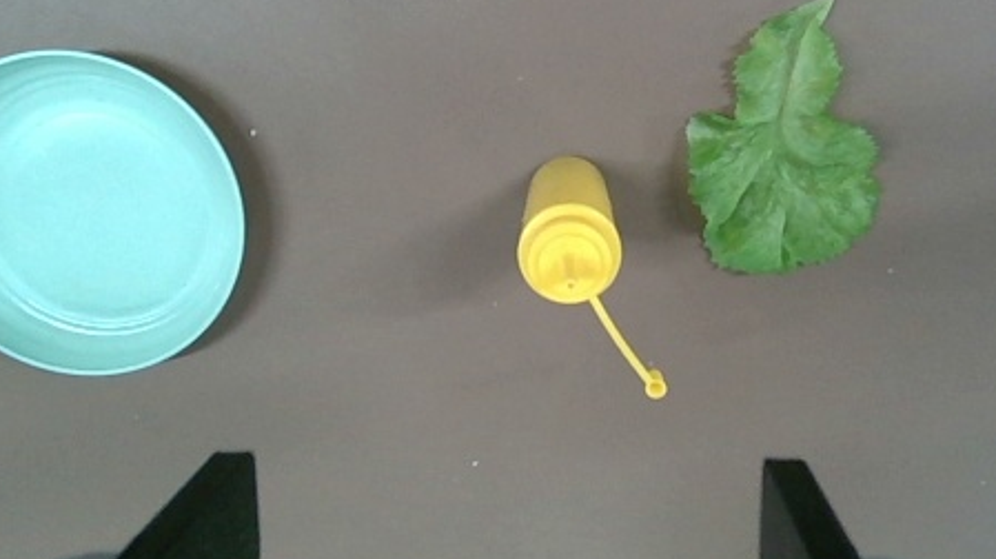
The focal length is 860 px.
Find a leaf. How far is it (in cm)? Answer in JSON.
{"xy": [781, 171], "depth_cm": 51.8}
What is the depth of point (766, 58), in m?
0.504
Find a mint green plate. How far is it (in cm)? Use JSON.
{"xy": [72, 205], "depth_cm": 52.1}
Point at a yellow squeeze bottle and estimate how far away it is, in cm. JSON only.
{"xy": [571, 245], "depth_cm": 38.2}
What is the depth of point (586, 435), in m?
0.563
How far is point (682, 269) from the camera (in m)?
0.541
